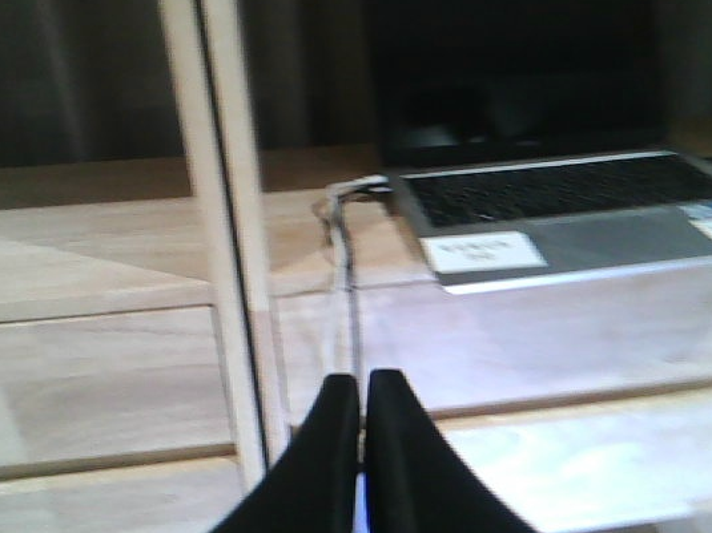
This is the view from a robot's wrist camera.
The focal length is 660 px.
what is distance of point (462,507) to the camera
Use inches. It's 3.0 inches away.
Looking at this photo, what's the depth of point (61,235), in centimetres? Its depth is about 57.5 centimetres.
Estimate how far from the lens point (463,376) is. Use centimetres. That's 57.3 centimetres.
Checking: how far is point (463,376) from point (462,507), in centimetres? Roughly 50.9 centimetres in a straight line.
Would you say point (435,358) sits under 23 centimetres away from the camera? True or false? false
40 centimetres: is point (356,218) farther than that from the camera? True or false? true
